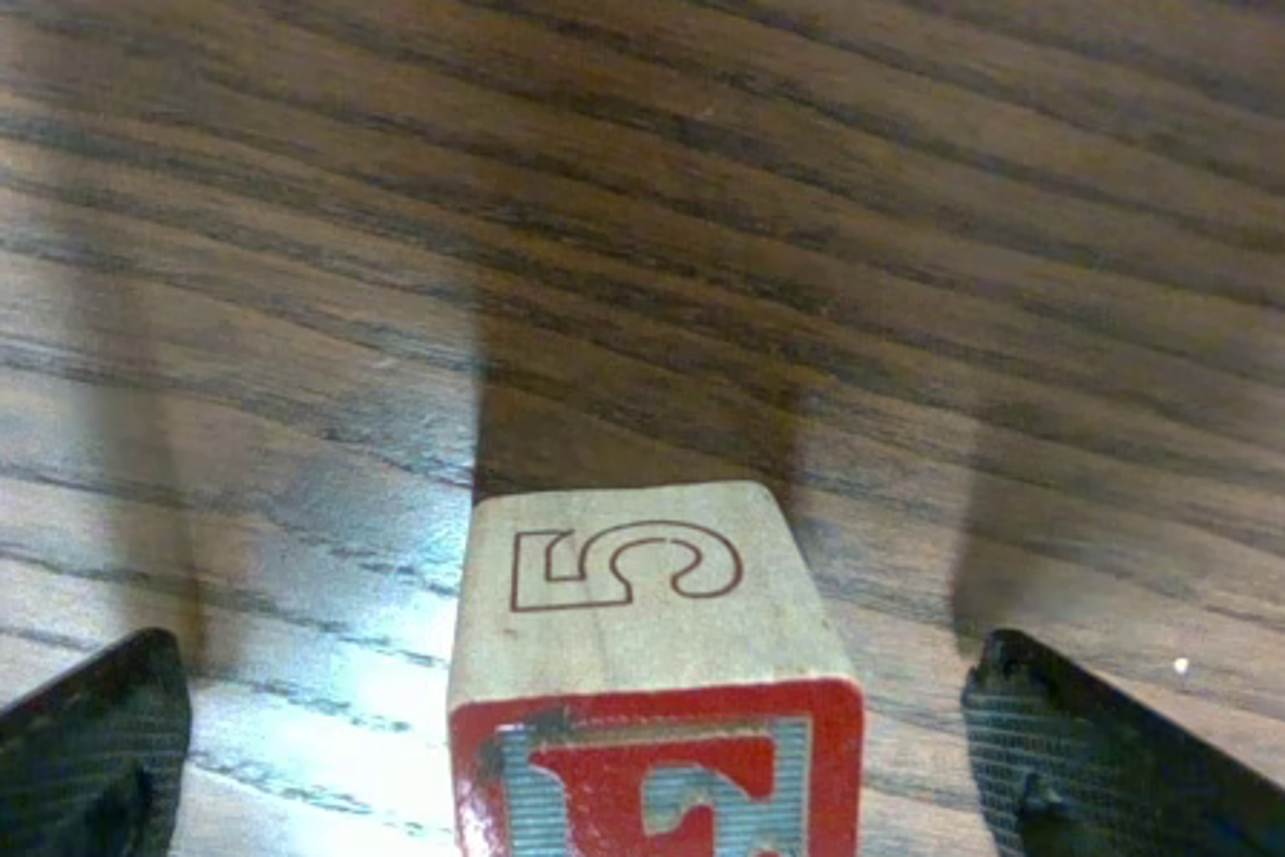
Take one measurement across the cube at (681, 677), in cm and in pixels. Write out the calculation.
Physical size ≈ 2.9 cm
Edges: (452, 677), (855, 677)
Apparent size = 855 − 452 = 403 px
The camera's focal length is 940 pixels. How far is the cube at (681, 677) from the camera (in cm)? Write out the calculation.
Distance = focal length × physical size / apparent size = 940 × 2.9 / 403 = 6.8 cm
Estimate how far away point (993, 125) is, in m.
0.08
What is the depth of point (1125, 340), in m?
0.09
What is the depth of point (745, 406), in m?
0.09
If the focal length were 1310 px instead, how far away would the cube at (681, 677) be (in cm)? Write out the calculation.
Distance = focal length × physical size / apparent size = 1310 × 2.9 / 403 = 9.4 cm
